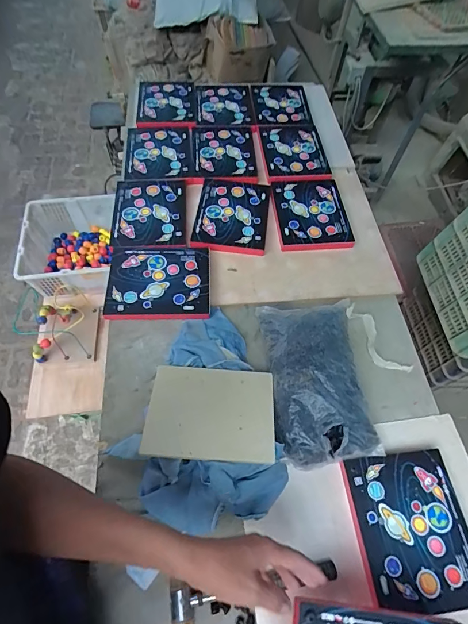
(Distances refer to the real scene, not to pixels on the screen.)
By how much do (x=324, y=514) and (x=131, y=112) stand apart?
42.98 inches

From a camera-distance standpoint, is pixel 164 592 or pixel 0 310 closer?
pixel 164 592

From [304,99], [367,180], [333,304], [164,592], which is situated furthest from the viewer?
[367,180]

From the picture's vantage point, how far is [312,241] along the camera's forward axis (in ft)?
2.58

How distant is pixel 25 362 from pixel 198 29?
1.73m

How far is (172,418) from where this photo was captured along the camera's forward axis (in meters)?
0.56

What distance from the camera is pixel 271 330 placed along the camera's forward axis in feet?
2.14

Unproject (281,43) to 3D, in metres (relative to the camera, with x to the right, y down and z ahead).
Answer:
(0.302, -1.711, 2.215)

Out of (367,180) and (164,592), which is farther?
(367,180)

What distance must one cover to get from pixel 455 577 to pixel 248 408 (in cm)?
37.7

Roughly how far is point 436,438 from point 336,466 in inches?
7.54

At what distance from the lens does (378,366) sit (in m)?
0.67

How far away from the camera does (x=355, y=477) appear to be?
55.9cm

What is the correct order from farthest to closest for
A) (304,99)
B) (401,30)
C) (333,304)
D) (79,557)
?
(401,30) > (304,99) > (333,304) > (79,557)

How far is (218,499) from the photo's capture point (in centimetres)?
51.8

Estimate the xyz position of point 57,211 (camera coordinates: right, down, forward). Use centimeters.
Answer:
(-66.3, -37.9, 130.9)

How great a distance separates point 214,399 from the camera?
0.59 metres

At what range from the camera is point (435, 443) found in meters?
0.60

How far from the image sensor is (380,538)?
1.707 ft

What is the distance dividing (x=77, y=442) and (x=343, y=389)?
3.758ft

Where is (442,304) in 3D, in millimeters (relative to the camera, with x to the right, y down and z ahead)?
(672, -25, 1119)

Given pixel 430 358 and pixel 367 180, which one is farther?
pixel 367 180

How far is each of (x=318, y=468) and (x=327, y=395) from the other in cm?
11.9
